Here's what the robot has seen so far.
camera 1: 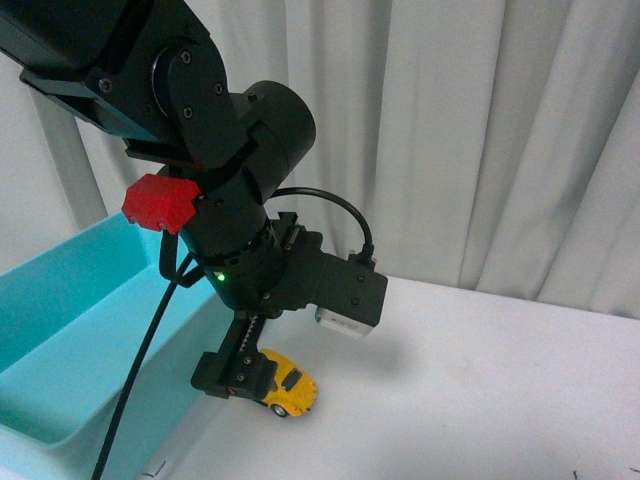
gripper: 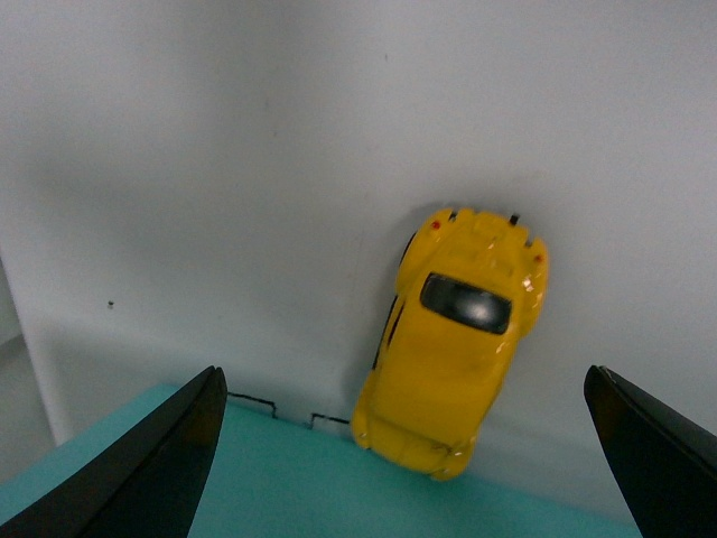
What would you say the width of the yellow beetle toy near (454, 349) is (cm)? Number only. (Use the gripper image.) 3.7
